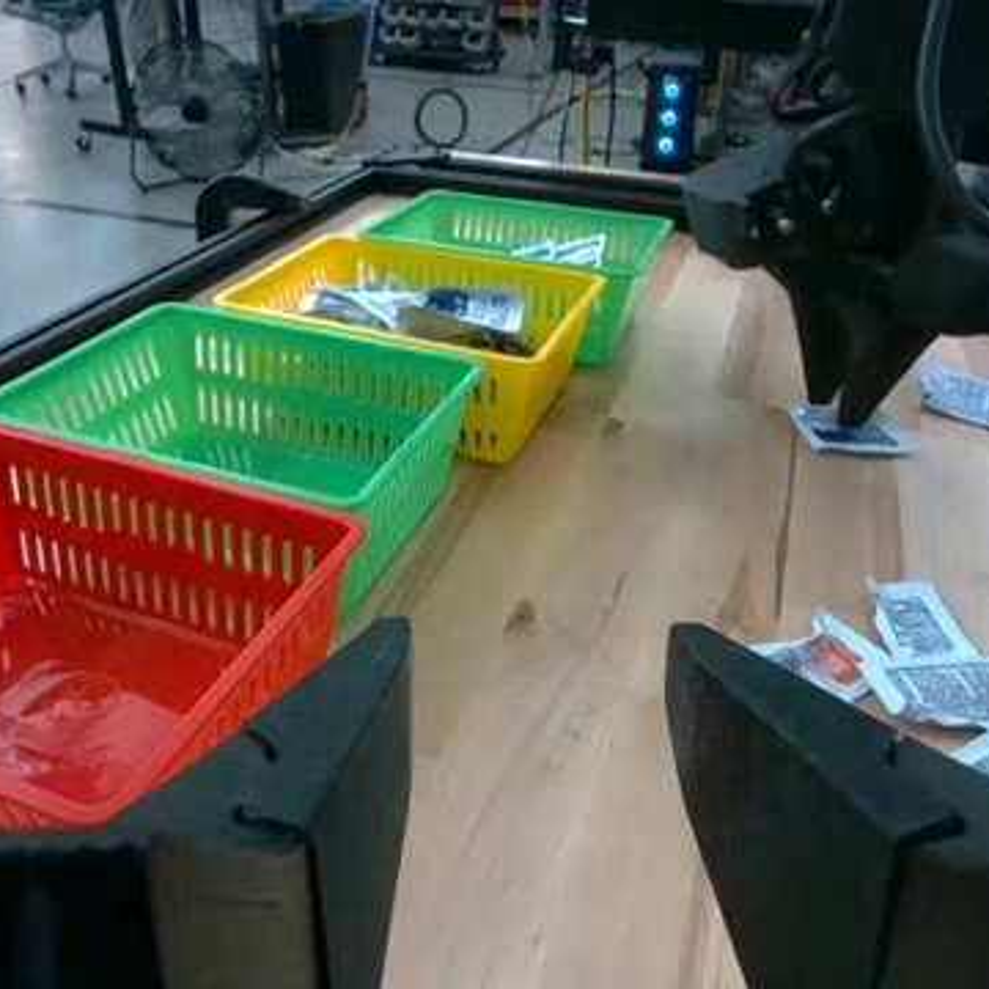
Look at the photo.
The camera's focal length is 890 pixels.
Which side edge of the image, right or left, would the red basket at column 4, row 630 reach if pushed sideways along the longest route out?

Right.

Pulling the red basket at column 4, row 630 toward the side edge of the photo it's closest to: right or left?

Left.

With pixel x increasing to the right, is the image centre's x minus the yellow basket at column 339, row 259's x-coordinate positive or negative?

Positive.

